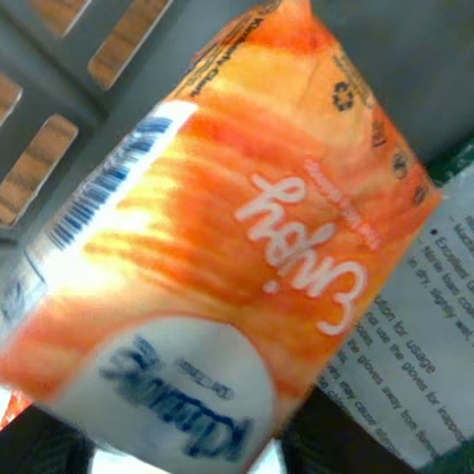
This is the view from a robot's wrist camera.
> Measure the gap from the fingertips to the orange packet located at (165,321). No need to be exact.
About 4 cm
